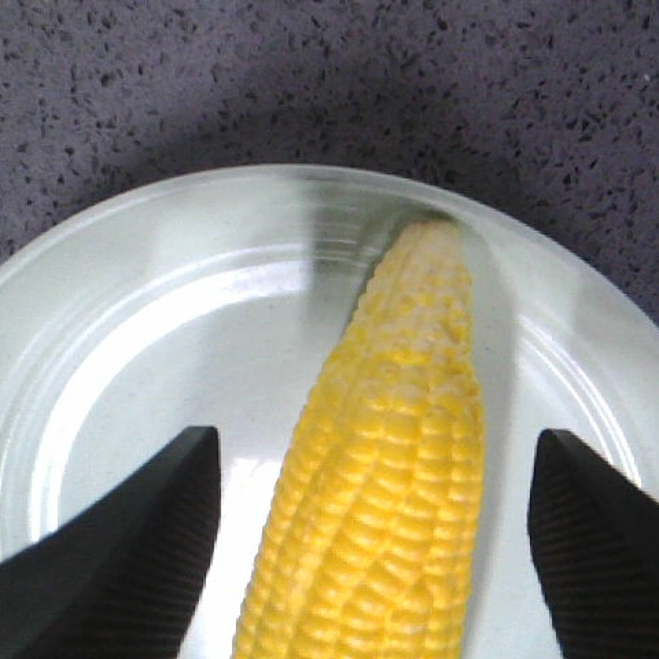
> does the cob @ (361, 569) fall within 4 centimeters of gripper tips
yes
